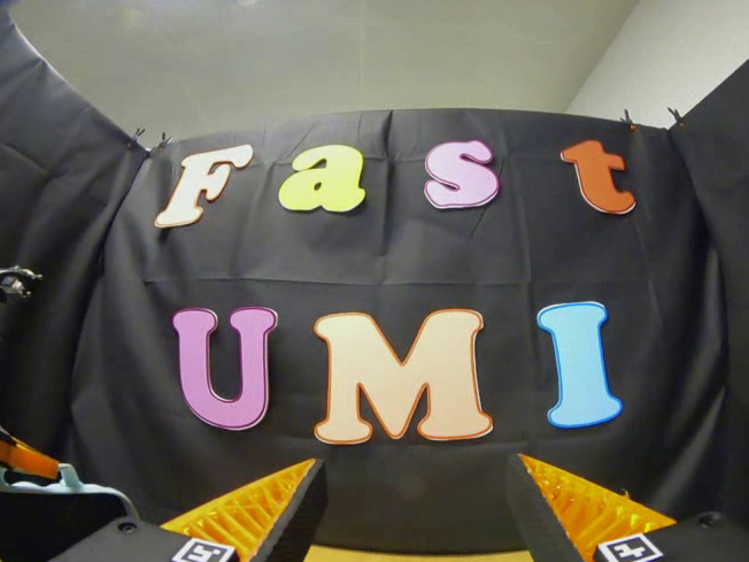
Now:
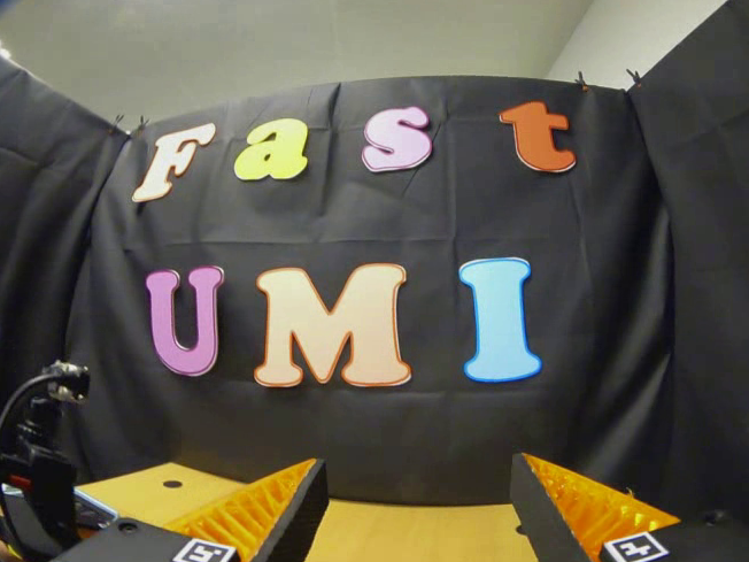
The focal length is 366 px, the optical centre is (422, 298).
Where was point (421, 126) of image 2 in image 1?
[485, 162]
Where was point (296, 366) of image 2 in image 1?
[365, 421]
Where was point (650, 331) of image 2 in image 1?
[709, 368]
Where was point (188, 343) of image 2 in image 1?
[230, 393]
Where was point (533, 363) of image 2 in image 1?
[614, 406]
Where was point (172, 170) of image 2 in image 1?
[203, 194]
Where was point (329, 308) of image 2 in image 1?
[400, 358]
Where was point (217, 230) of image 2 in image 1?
[261, 265]
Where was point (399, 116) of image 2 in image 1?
[461, 150]
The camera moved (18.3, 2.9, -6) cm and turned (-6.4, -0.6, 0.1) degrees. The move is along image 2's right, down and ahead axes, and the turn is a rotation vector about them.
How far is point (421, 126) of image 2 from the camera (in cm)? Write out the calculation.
Same point in image 1: (485, 162)
Lens distortion: too large to triangulate
Depth ≈ 94.8 cm
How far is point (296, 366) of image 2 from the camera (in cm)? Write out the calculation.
Same point in image 1: (365, 421)
Lens distortion: too large to triangulate
Depth ≈ 81.1 cm
